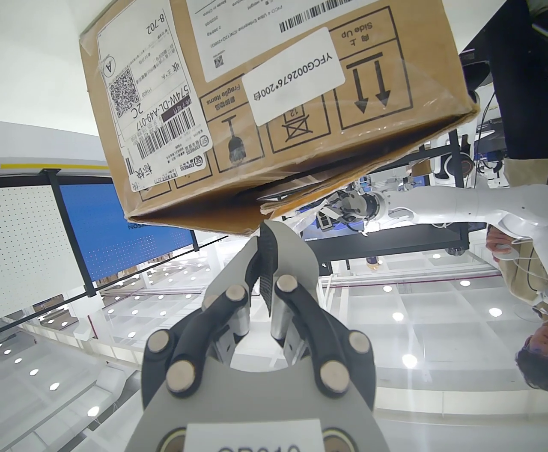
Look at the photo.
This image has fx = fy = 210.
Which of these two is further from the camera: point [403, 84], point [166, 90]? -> point [166, 90]
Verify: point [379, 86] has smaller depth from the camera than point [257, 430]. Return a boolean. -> False
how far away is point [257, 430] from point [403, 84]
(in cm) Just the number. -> 14.4
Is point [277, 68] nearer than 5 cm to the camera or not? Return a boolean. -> False
